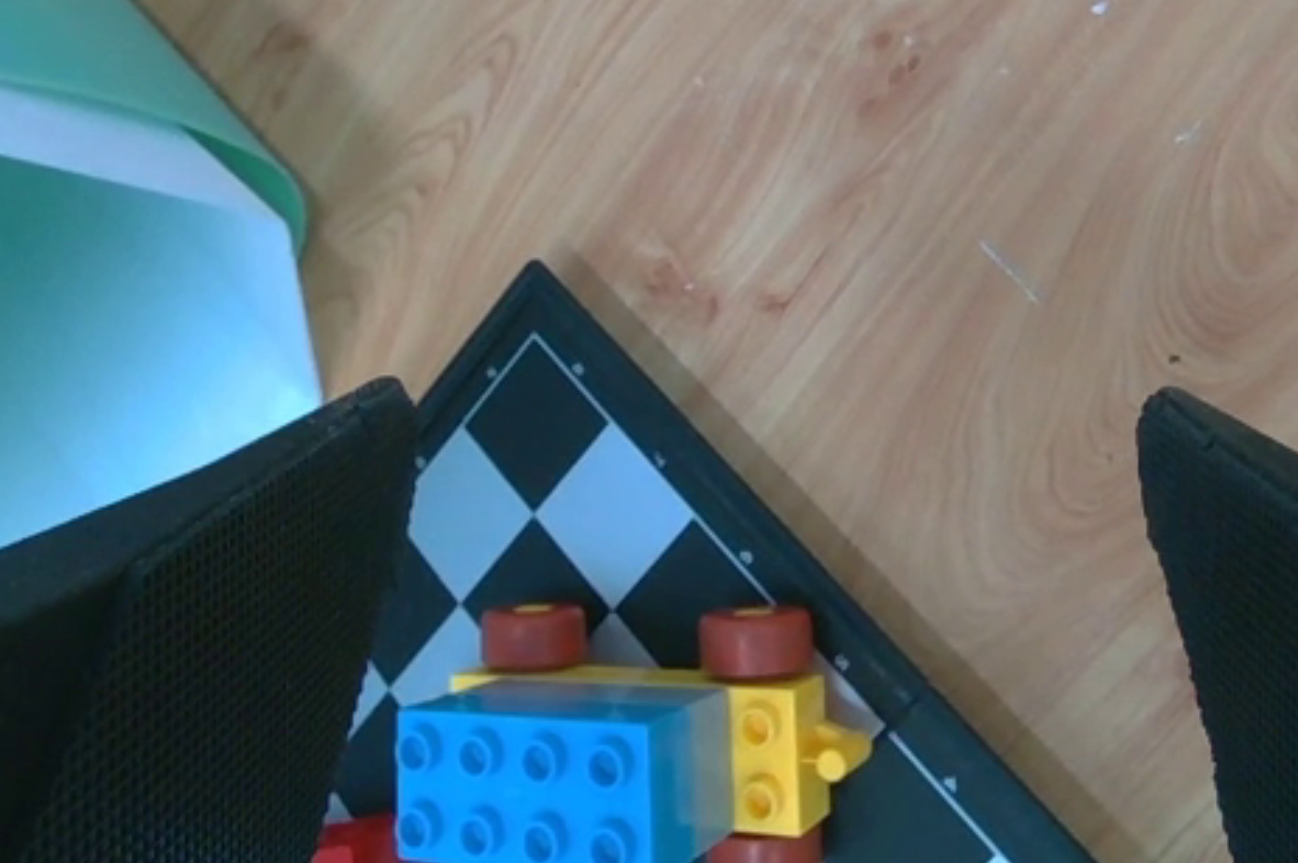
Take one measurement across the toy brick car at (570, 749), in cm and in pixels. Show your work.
True span ≈ 10.5 cm
Edge pixels: (396, 749), (870, 749)
Apparent span = 870 − 396 = 474 px
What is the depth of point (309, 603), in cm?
11.5
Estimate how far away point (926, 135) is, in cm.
32.4
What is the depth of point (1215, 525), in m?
0.12
